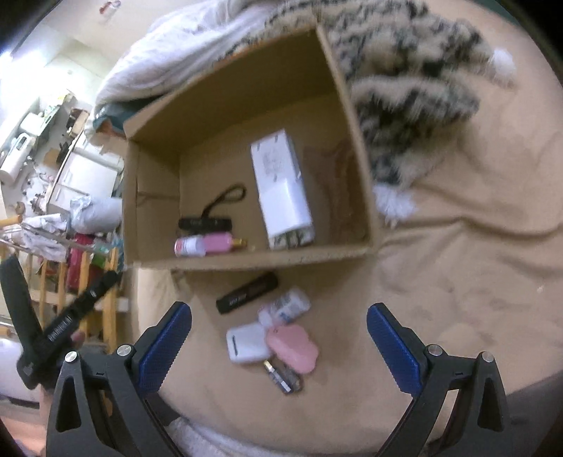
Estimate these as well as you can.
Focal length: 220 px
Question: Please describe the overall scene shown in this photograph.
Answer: An open cardboard box holding a few items rests on a rumpled beige cloth, with several small pink, white and black objects lying in front of it. Dark gripper fingers enter from the bottom of the view, and a grey and white fluffy item lies beside the box. A cluttered room is visible at the left edge.

Question: How far is point (290, 132) from me, looking through this camera? Answer in cm. Write numbers in words.
Answer: Twenty-three centimetres.

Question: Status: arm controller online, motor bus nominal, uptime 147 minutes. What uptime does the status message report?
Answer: The status message reports an uptime of 147 minutes.

Question: What is the direct line distance between point (227, 81) and the white case at (244, 342)? Answer in cm. Write numbers in words.
Answer: Twenty-seven centimetres.

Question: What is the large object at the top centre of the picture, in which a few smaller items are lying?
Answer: An open cardboard box

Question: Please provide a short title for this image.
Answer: Small items gathered in and around an open container on a beige cloth.

Question: What's the depth of the white case at (244, 342) in this frame? Answer in cm. Write numbers in words.
Answer: Twenty centimetres.

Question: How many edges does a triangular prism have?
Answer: A triangular prism has nine edges.

